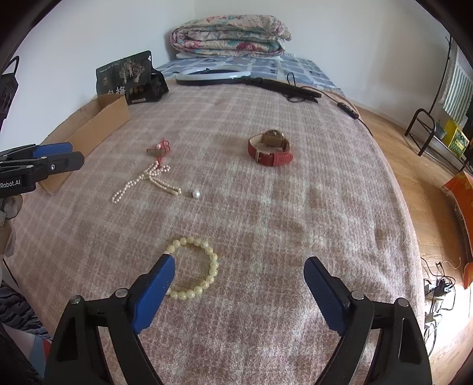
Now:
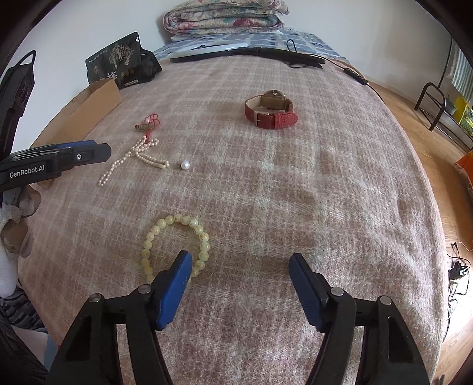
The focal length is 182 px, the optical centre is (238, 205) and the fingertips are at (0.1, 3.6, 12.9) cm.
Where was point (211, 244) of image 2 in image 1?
[219, 263]
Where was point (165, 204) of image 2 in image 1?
[179, 227]
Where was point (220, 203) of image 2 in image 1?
[227, 229]
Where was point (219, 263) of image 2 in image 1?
[226, 278]
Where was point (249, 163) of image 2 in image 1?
[251, 197]
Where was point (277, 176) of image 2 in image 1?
[273, 209]
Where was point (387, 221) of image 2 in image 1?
[363, 246]
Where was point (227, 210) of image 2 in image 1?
[233, 236]
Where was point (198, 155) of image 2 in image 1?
[207, 185]
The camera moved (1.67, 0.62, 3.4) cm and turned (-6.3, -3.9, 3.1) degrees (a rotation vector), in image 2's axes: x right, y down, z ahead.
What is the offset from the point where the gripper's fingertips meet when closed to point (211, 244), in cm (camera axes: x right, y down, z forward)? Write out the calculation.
Same point in image 1: (219, 263)
Lens distortion: small
Corrected for the turn = (219, 263) rotated by (6.3, 3.9, -3.1) degrees = (234, 242)
Parallax in x = 234 - 211 = 23 px
Pixels from centre = 234 - 238 = -4 px
Depth = (focal length * move right - pixels from centre * move ahead) / parallax = (182 * 1.67 - (-4) * 3.4) / 23 = (303.94 - (-13.6)) / 23 = 317.54 / 23 = 13.8 cm
Right of the camera = (x - centre x) * depth / focal length = (211 - 238) * 13.8 / 182 = -2.0 cm
Down from the camera = (y - centre y) * depth / focal length = (244 - 205) * 13.8 / 182 = 3.0 cm
Offset = (right, down, depth) - fingertips = (-2.0, 3.0, 13.8) - (0.1, 3.6, 12.9) = (-2.1, -0.6, 0.9) cm
Between the fingers? maybe
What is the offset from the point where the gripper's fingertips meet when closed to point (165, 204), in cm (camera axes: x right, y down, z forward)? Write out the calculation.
Same point in image 1: (179, 227)
Lens distortion: small
Corrected for the turn = (179, 227) rotated by (6.3, 3.9, -3.1) degrees = (194, 209)
Parallax in x = 194 - 165 = 29 px
Pixels from centre = 194 - 238 = -44 px
Depth = (focal length * move right - pixels from centre * move ahead) / parallax = (182 * 1.67 - (-44) * 3.4) / 29 = (303.94 - (-149.6)) / 29 = 453.54 / 29 = 15.6 cm
Right of the camera ~ -6.6 cm
Down from the camera ~ -0.1 cm
Offset = (right, down, depth) - fingertips = (-6.6, -0.1, 15.6) - (0.1, 3.6, 12.9) = (-6.7, -3.7, 2.7) cm
Between the fingers? no
